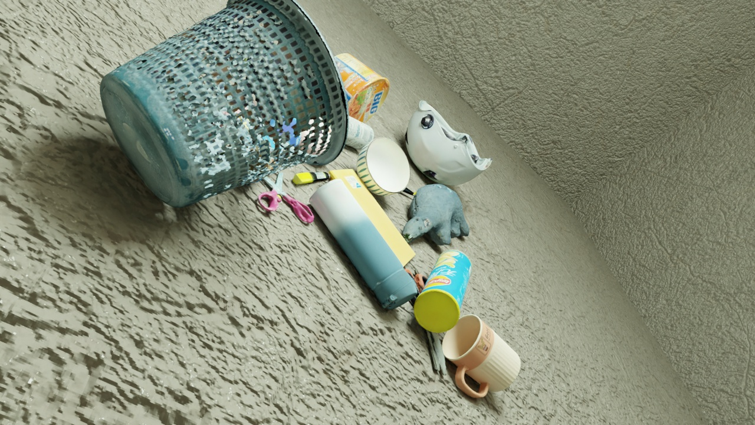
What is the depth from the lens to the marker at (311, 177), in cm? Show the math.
Edges: (292, 180), (329, 176)
True span across the view: about 6.5 cm
Span in the image = sqrt((329 - 292)^2 + (180 - 176)^2) = 37 px
Focal length: about 540 px
Distance = focal length * true span / span in the image = 540 * 6.5 / 37 = 94.9 cm
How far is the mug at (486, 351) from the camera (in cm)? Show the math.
Edges: (447, 330), (505, 388)
True span across the view: about 13.2 cm
Span in the image = sqrt((505 - 447)^2 + (388 - 330)^2) = 82 px
Distance = focal length * true span / span in the image = 540 * 13.2 / 82 = 86.9 cm
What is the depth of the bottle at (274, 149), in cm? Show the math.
Edges: (236, 135), (306, 135)
True span across the view: about 10.8 cm
Span in the image = 306 - 236 = 70 px
Distance = focal length * true span / span in the image = 540 * 10.8 / 70 = 83.3 cm
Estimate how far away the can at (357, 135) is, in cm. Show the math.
Edges: (347, 124), (373, 138)
True span across the view: about 6.4 cm
Span in the image = sqrt((373 - 347)^2 + (138 - 124)^2) = 30 px
Distance = focal length * true span / span in the image = 540 * 6.4 / 30 = 115.2 cm
